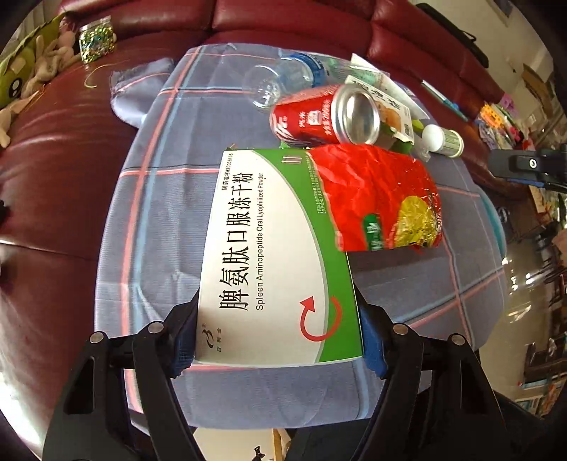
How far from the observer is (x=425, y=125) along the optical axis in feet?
1.185

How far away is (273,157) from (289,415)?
18.3 centimetres

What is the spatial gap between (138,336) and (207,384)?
0.088 m

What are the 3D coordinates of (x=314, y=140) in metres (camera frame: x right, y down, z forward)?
(0.031, -0.075, 0.170)

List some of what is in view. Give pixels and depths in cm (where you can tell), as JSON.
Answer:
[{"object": "crumpled red snack bag", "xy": [375, 192], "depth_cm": 12.5}, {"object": "checked blue cloth", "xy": [159, 212], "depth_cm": 16.6}, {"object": "red drink can", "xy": [325, 115], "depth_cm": 15.1}, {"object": "clear plastic bottle", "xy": [284, 80]}]

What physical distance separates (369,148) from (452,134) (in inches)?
12.58

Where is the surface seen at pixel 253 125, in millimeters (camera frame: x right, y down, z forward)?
(-27, -122, 233)

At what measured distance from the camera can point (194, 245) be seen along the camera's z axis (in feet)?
0.530

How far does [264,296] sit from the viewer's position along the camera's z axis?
0.312 ft

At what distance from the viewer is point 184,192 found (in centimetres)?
17.8

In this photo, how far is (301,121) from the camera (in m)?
0.165

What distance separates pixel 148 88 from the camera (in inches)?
10.80

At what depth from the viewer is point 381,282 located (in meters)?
0.181

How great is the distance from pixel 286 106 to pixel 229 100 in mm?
119

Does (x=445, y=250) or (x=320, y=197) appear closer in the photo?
(x=320, y=197)

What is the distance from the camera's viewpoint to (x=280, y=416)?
0.116 metres

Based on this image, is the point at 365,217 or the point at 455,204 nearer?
the point at 365,217

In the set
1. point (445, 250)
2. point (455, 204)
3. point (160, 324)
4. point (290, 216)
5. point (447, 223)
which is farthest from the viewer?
point (455, 204)
